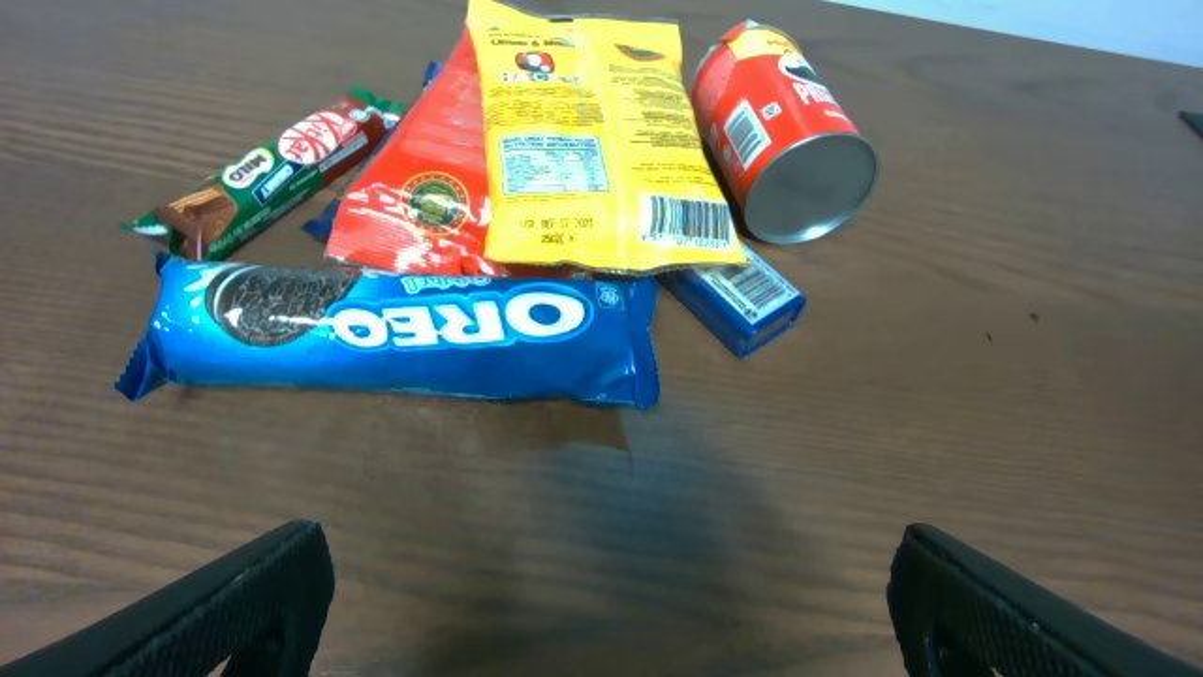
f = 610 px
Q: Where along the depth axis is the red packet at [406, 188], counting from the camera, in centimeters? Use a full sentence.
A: The distance between the lens and the red packet at [406, 188] is 26.0 centimeters.
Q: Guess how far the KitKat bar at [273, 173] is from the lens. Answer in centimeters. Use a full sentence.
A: The KitKat bar at [273, 173] appears at a camera distance of 27.4 centimeters.
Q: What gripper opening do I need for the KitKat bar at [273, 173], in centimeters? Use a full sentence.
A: The real width of the KitKat bar at [273, 173] is roughly 3.1 centimeters.
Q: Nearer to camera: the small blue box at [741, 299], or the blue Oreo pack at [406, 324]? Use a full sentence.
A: Between the small blue box at [741, 299] and the blue Oreo pack at [406, 324], the one more in the foreground is the blue Oreo pack.
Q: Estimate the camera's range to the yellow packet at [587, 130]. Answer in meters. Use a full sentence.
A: In camera coordinates, the yellow packet at [587, 130] has a depth of 0.262 meters.
